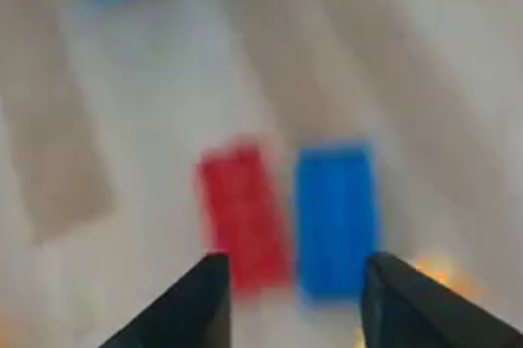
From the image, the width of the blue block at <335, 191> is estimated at 1.3 in.
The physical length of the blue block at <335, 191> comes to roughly 2.6 in.
